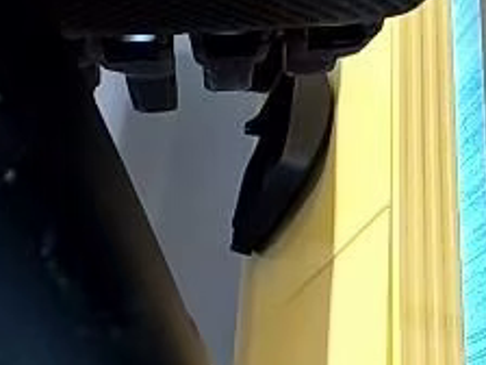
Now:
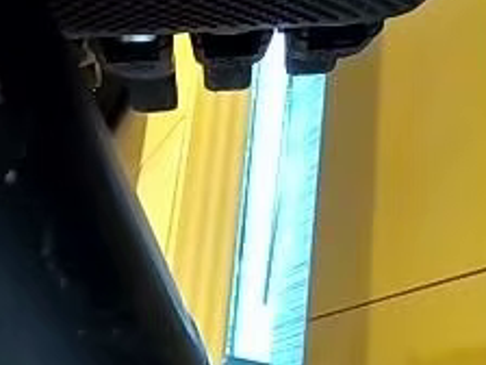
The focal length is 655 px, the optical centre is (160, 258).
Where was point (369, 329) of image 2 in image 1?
out of view
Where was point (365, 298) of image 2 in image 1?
out of view
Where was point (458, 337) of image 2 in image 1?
out of view
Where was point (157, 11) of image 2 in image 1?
on the gripper
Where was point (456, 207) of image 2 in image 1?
out of view
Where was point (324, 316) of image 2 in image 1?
out of view
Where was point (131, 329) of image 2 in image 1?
on the gripper
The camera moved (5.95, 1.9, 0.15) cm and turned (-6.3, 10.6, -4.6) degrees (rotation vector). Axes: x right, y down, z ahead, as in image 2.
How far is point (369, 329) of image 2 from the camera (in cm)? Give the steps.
Match in image 1: out of view, so can't triangulate
Depth by eye ~ 81.6 cm
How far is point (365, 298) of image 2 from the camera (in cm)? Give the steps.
Match in image 1: out of view, so can't triangulate
Depth by eye ~ 84.2 cm
